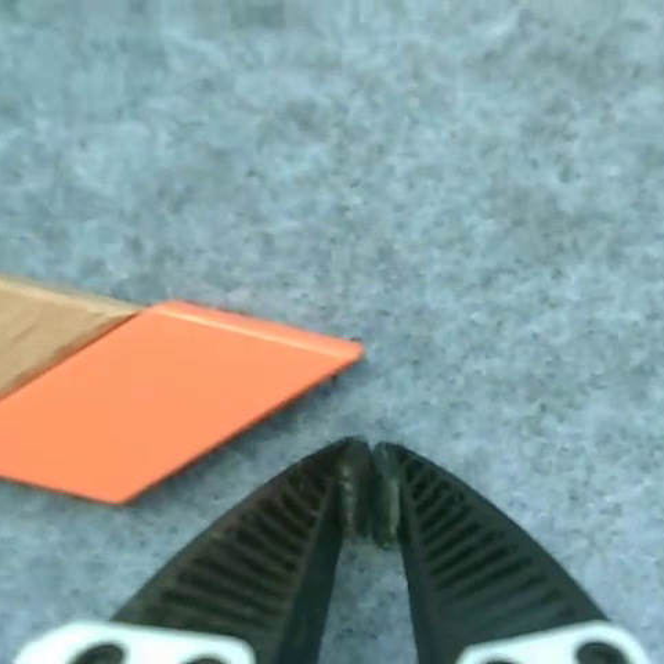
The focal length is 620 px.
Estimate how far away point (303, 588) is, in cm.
8.6
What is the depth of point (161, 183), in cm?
10.5
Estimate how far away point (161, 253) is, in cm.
10.8
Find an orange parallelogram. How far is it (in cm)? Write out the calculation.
Location: (150, 386)
Endpoints: (131, 497), (177, 302)
Size in pixels = sqrt((177 - 131)**2 + (497 - 302)**2) = 200 px
True size ~ 3.4 cm
Distance from the camera = focal length * true size / size in pixels = 620 * 3.4 / 200 = 10.5 cm
